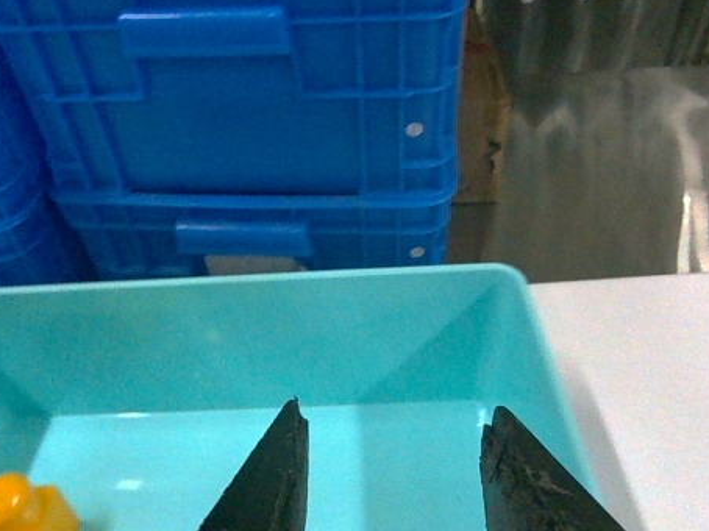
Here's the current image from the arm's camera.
The spot at (355, 230) and the blue box at (481, 305) are 170 mm apart.
In camera coordinates, the spot at (355, 230) has a depth of 475 mm.
For the spot at (38, 111) versus the blue box at (481, 305), the deeper object is the spot at (38, 111).
Looking through the camera, the spot at (124, 469) is about 347 mm away.
In this image, the depth of the spot at (344, 213) is roughly 466 mm.
Straight-line distance, the spot at (144, 436) to the spot at (425, 28): 297 mm.
Measured from the camera, the spot at (381, 419) is 364 mm away.
